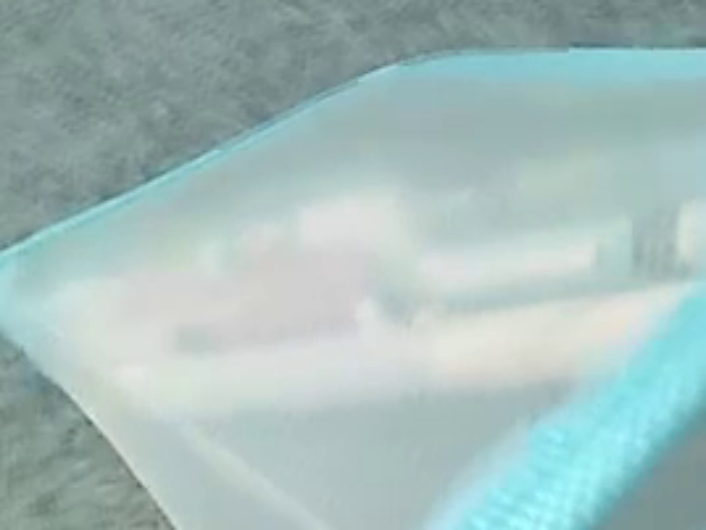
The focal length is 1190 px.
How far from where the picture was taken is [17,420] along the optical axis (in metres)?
0.259

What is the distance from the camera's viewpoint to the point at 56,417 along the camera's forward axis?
0.840ft

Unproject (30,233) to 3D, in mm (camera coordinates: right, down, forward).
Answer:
(-77, -7, 301)

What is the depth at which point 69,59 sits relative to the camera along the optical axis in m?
0.347

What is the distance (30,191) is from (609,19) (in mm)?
149

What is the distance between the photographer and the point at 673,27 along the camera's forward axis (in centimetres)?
27.9

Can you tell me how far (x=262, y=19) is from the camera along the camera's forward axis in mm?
332

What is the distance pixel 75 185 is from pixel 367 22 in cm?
8.5

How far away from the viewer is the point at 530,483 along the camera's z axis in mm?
110

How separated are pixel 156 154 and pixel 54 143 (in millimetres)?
33

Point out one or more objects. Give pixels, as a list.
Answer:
- pouch (407,404)

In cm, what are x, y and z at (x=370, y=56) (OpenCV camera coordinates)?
(0.5, -5.2, 30.7)

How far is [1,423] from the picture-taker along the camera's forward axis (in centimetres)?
26.0

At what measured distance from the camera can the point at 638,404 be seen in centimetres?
11.2
